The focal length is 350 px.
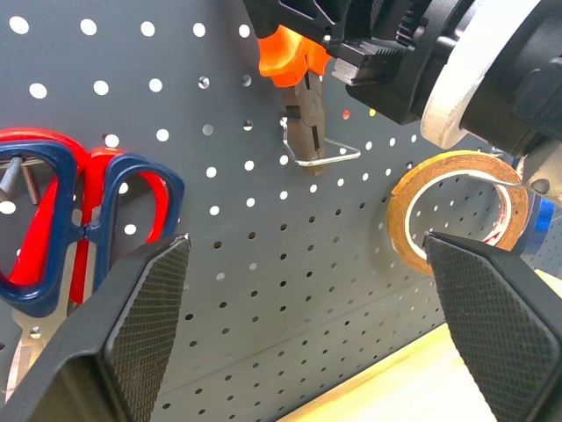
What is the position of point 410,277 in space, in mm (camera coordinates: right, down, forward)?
(128, 63, 337)

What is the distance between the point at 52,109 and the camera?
147mm

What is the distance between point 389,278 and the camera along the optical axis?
320mm

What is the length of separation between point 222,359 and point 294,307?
0.066m

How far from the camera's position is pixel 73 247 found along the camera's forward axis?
157 millimetres

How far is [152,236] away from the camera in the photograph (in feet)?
0.604

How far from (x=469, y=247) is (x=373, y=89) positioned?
0.068m

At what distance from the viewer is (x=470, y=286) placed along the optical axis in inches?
3.24

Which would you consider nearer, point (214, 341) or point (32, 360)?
point (32, 360)

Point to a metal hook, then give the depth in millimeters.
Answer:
[323, 161], 205 millimeters

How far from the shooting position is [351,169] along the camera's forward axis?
0.243 metres

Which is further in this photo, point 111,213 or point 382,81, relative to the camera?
point 111,213

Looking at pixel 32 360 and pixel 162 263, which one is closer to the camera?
pixel 162 263

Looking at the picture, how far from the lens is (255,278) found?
0.787 feet

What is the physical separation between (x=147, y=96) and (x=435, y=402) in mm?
347

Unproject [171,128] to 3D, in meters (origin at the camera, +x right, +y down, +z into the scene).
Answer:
(-0.055, -0.042, 0.174)

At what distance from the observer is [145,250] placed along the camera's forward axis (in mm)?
86

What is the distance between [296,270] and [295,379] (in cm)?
11.7
